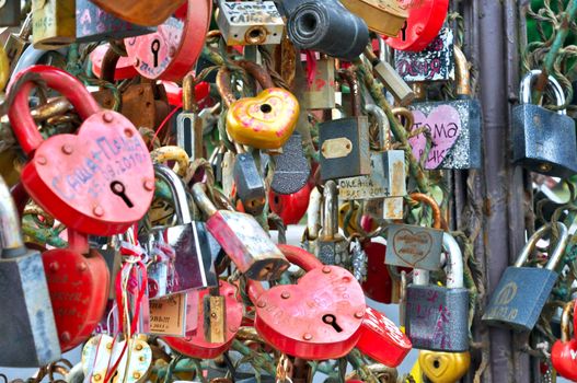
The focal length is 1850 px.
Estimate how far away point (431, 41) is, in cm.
173.9
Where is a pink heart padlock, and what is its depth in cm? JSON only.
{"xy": [82, 160], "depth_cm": 100.4}
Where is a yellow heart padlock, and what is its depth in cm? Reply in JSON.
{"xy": [258, 111], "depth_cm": 122.8}
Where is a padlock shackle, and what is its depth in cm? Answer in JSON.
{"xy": [58, 85], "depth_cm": 103.4}
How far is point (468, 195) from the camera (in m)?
1.791
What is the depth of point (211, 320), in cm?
122.7
